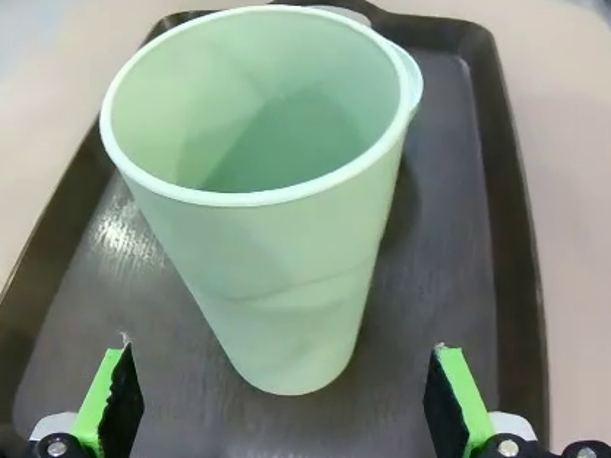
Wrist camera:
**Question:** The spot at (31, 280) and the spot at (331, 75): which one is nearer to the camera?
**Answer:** The spot at (331, 75).

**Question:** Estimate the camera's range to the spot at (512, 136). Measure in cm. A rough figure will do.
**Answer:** 32 centimetres.

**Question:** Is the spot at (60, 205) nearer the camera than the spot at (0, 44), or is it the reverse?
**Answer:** The spot at (60, 205).

